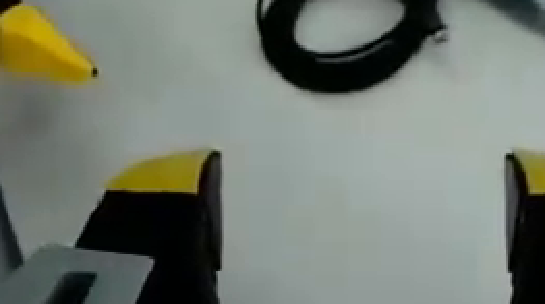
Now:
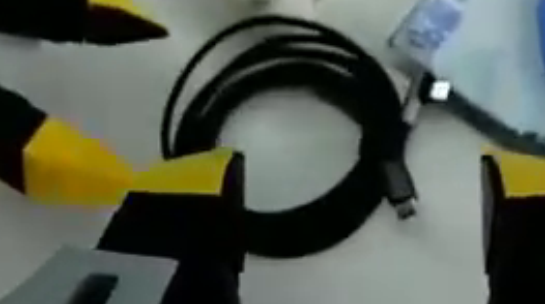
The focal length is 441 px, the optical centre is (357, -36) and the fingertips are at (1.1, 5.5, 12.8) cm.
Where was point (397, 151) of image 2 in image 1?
[431, 6]
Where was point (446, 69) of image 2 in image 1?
out of view
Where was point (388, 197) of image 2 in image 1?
[427, 33]
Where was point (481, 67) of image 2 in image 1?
out of view
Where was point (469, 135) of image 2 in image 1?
[480, 4]
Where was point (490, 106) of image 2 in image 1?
out of view
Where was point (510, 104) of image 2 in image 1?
out of view
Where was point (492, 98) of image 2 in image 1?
out of view
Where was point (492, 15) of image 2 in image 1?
out of view
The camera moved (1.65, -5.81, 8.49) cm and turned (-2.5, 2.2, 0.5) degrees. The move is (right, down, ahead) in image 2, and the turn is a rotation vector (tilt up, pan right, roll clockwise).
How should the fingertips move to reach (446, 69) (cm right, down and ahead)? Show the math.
Match in image 1: out of view, so can't triangulate
Depth ≈ 17.9 cm
Right of the camera ≈ 3.7 cm
Down from the camera ≈ 4.4 cm
Offset = (right, down, depth) - fingertips = (3.7, 4.4, 17.9) - (1.1, 5.5, 12.8) = (2.6, -1.1, 5.1) cm
Between the fingers? no
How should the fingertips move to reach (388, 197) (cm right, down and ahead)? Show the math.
Match in image 1: (427, 33)
Lens distortion: too large to triangulate
Depth ≈ 14.1 cm
Right of the camera ≈ 1.1 cm
Down from the camera ≈ 8.3 cm
Offset = (right, down, depth) - fingertips = (1.1, 8.3, 14.1) - (1.1, 5.5, 12.8) = (0.0, 2.8, 1.3) cm
Between the fingers? no
